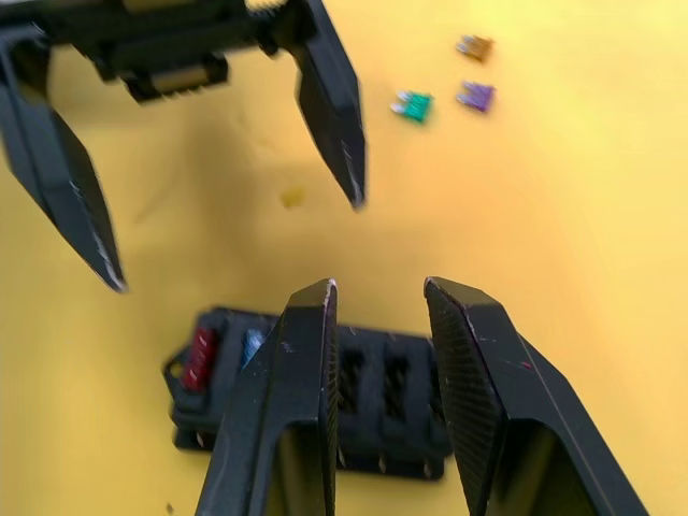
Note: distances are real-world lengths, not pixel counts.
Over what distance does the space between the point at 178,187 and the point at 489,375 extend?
162 mm

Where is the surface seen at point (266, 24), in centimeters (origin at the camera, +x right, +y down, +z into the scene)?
(-2.6, -7.9, 14.0)

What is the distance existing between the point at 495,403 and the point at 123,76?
0.482 feet

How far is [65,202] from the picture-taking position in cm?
11.3

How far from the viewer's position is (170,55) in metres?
0.137

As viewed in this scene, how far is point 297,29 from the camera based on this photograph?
14.3 centimetres

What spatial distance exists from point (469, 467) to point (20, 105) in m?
0.141

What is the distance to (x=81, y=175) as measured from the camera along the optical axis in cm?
11.8

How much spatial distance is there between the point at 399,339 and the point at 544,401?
82 millimetres

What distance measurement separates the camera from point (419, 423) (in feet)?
0.428

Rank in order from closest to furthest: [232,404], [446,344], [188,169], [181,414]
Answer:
[232,404], [446,344], [181,414], [188,169]

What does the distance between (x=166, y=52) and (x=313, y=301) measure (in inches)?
4.17

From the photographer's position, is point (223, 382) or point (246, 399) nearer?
point (246, 399)

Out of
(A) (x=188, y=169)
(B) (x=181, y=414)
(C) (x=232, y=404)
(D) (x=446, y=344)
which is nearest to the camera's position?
(C) (x=232, y=404)

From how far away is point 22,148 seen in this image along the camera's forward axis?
0.370ft

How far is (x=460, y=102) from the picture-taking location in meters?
0.225

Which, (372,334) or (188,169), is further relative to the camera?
(188,169)

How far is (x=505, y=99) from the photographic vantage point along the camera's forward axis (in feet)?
0.751

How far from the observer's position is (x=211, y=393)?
5.20 inches

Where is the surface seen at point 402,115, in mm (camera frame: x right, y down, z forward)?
(29, -74, 217)

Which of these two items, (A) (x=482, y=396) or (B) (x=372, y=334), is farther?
(B) (x=372, y=334)

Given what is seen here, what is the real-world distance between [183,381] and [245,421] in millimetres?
81

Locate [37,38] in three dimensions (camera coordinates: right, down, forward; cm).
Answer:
(-8.8, -6.4, 12.0)
